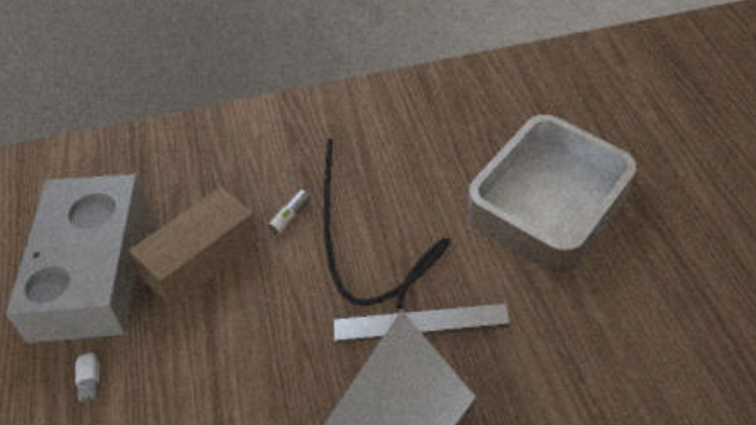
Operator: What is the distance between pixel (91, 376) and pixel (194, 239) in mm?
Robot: approximately 137 mm
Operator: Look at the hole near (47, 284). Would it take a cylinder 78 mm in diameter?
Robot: no
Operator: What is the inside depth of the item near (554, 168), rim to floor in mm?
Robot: approximately 30 mm
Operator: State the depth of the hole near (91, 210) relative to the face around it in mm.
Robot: approximately 10 mm
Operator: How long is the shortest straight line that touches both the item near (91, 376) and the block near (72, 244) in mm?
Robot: approximately 22 mm
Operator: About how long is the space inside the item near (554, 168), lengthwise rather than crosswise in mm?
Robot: approximately 129 mm
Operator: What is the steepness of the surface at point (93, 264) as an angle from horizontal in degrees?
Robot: approximately 0 deg
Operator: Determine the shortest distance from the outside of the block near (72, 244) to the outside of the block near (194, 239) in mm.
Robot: approximately 6 mm
